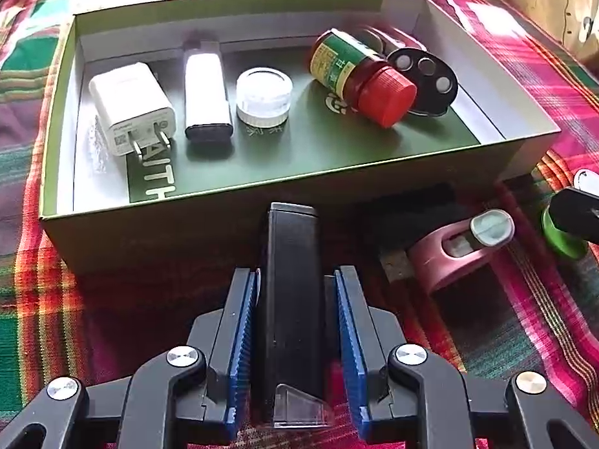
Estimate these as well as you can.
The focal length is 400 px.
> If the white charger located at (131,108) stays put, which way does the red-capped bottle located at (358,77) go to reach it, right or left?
left
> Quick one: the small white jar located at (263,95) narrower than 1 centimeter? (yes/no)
no
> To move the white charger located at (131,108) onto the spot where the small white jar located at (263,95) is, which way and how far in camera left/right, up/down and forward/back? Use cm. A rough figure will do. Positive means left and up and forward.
-6, +1, +2
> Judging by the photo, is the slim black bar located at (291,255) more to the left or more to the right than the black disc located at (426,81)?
left
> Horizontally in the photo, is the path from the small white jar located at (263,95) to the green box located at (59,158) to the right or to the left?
left
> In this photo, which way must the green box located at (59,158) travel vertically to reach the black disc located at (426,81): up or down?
up
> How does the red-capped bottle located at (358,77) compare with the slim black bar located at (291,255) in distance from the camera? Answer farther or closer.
farther
